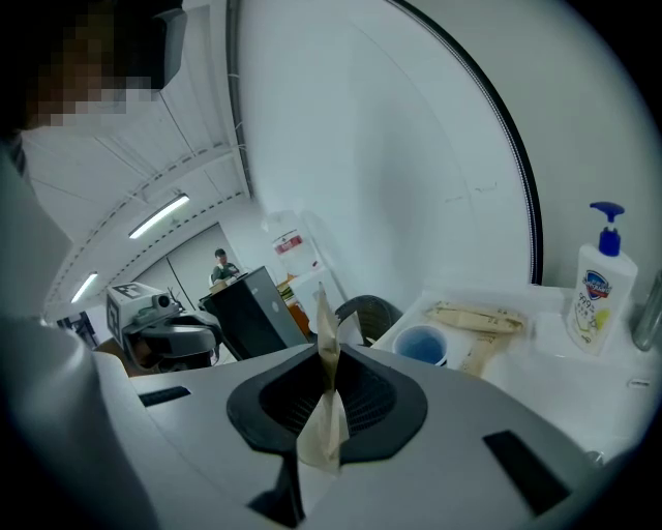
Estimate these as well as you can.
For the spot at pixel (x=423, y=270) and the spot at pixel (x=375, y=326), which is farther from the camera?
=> The spot at pixel (x=375, y=326)
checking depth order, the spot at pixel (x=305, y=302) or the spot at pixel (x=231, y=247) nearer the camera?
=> The spot at pixel (x=305, y=302)
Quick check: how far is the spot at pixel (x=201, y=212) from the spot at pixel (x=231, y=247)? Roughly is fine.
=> 109 centimeters
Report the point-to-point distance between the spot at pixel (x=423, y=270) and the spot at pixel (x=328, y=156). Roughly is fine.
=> 52 centimeters
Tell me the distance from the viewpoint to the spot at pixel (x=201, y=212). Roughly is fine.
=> 282 centimeters
